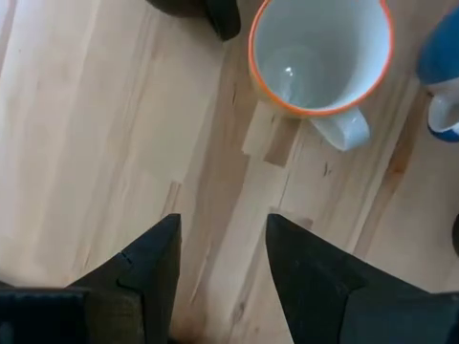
**Question:** Would the cream mug located at (319, 39) sit on the left once the photo is rotated through 180 degrees?
A. no
B. yes
**Answer:** B.

**Question:** From the camera's view, which way should the gripper move to get away from the cream mug located at (319, 39): right or left?
A. right
B. left
**Answer:** B.

